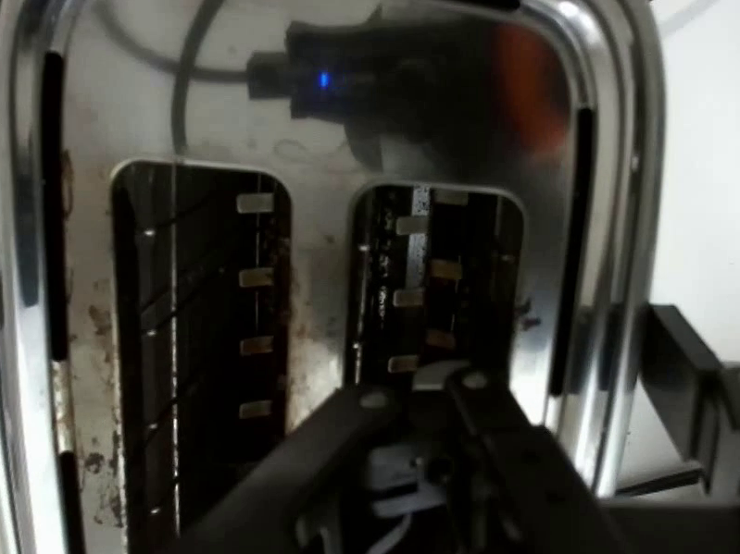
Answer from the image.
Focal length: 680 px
what is distance of the point at column 689, row 17 to the camera

approximately 29.3 centimeters

Does the camera see the point at column 530, row 461 at a greater distance than the point at column 671, row 272? Write 1 for yes and 0 for no.

0

The point at column 730, row 148 vs the point at column 94, row 154: how much deeper into the scene is the first?

approximately 15.8 centimeters

